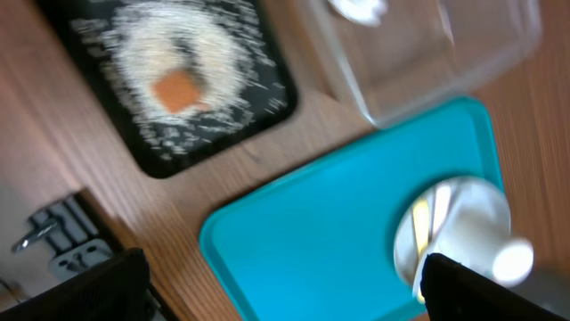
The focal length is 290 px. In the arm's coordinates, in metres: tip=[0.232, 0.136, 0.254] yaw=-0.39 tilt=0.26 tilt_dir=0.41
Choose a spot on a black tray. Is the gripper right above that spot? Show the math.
Black tray: pixel (161, 163)
Where the gripper would land: (245, 131)
Gap right in the picture: about -0.098 m
Gap up in the picture: about -0.036 m
Picture right, in the arm's axes = (cos(yaw), sin(yaw)) = (cos(-0.39), sin(-0.39)) = (0.925, -0.380)
Picture up, in the arm's axes = (-sin(yaw), cos(yaw)) = (0.380, 0.925)
Move = gap right * picture right + gap up * picture up = -0.098 * (0.925, -0.380) + (-0.036) * (0.380, 0.925) = (-0.104, 0.004) m
New position = tip + move = (0.232, 0.136) + (-0.104, 0.004) = (0.128, 0.140) m
Distance to move = sqrt((-0.104)^2 + 0.004^2) = 0.104 m
Lined up (within 0.02 m)? 0.104 >= 0.02, so no
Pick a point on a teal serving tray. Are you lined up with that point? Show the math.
Teal serving tray: pixel (297, 242)
Where the gripper would land: (245, 131)
Gap right in the picture: about 0.067 m
Gap up in the picture: about -0.154 m
Picture right, in the arm's axes = (cos(yaw), sin(yaw)) = (cos(-0.39), sin(-0.39)) = (0.925, -0.380)
Picture up, in the arm's axes = (-sin(yaw), cos(yaw)) = (0.380, 0.925)
Move = gap right * picture right + gap up * picture up = 0.067 * (0.925, -0.380) + (-0.154) * (0.380, 0.925) = (0.003, -0.168) m
New position = tip + move = (0.232, 0.136) + (0.003, -0.168) = (0.235, -0.032) m
Distance to move = sqrt(0.003^2 + (-0.168)^2) = 0.168 m
Lined up (within 0.02 m)? 0.168 >= 0.02, so no
